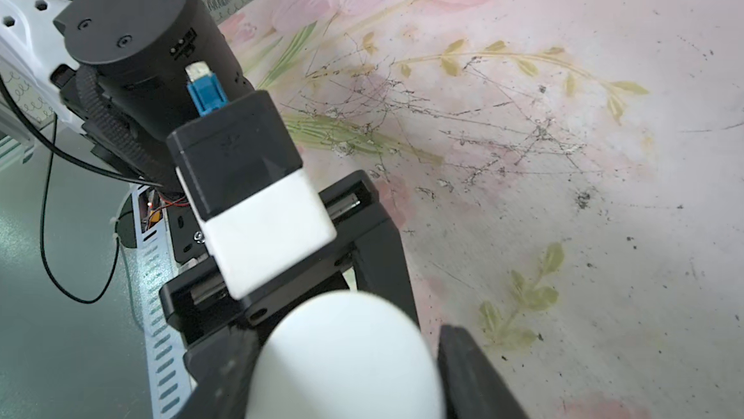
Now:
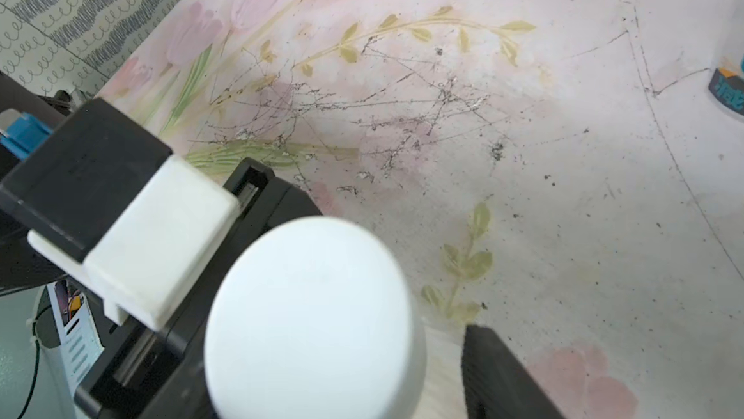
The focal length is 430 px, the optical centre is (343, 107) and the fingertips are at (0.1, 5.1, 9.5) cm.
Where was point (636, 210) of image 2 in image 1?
[716, 297]
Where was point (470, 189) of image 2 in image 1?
[548, 227]
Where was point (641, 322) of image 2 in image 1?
[698, 401]
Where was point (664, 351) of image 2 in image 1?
out of view
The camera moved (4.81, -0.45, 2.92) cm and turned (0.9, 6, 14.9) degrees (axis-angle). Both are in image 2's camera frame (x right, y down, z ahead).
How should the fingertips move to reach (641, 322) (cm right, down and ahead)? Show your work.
In image 1: (698, 401)
Lens distortion: small, but non-square pixels can throw off triangulation
Depth ~ 25.0 cm
Right of the camera ~ 17.4 cm
Down from the camera ~ 11.7 cm
From the fingertips = (right, down, depth) - fingertips = (17.4, 11.7, 25.0) - (0.1, 5.1, 9.5) = (17.3, 6.6, 15.5) cm
Between the fingers? no
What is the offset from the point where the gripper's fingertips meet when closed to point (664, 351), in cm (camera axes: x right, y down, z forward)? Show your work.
In image 1: out of view, so can't triangulate
Depth ~ 24.0 cm
Right of the camera ~ 18.0 cm
Down from the camera ~ 12.8 cm
From the fingertips = (right, down, depth) - fingertips = (18.0, 12.8, 24.0) - (0.1, 5.1, 9.5) = (17.9, 7.7, 14.5) cm
Between the fingers? no
